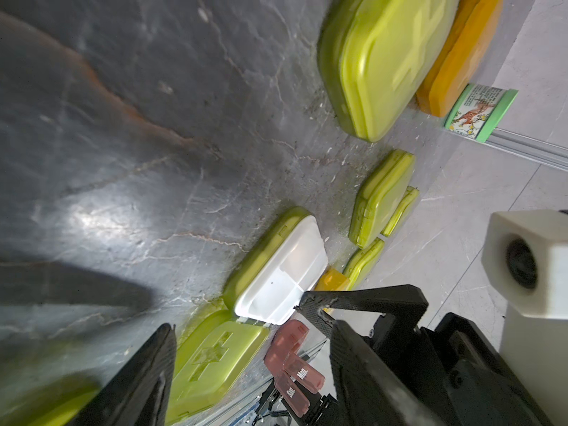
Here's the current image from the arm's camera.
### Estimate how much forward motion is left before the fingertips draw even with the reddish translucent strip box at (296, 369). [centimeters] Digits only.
8.6

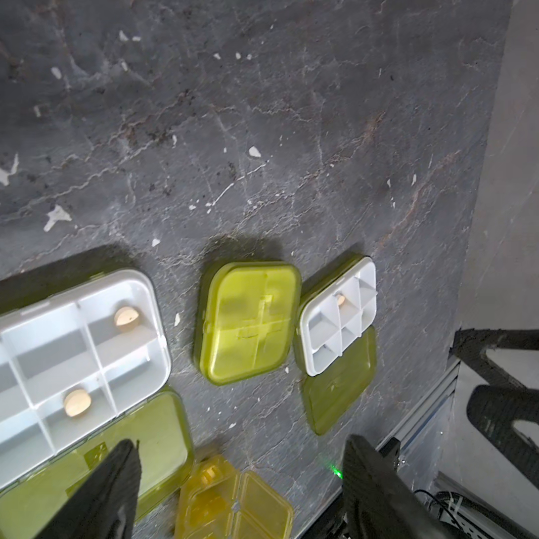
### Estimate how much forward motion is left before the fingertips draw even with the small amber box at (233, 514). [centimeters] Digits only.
7.2

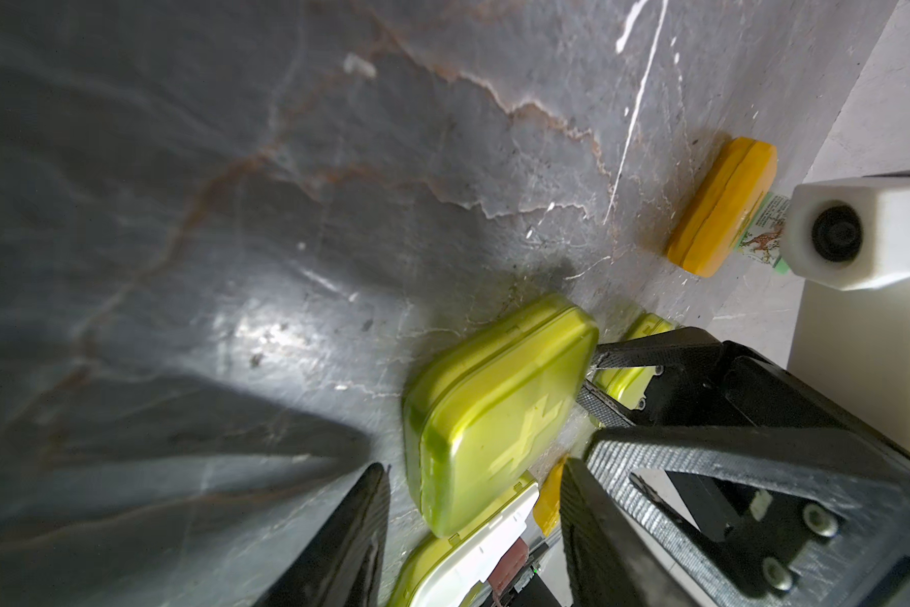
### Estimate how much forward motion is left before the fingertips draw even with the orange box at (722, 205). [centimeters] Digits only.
11.4

